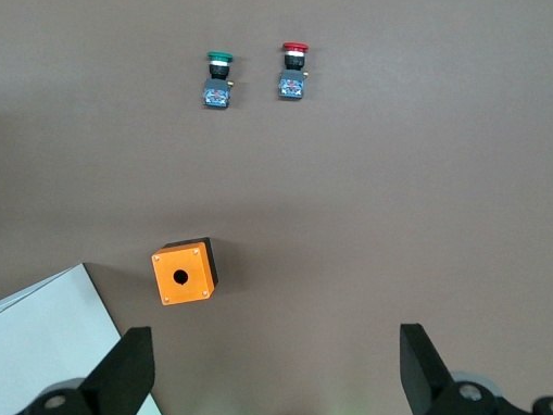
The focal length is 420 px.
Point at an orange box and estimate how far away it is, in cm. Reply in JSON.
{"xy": [185, 265], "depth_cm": 61.0}
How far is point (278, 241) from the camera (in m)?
0.668
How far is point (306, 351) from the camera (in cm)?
69.0
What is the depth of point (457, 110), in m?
0.637
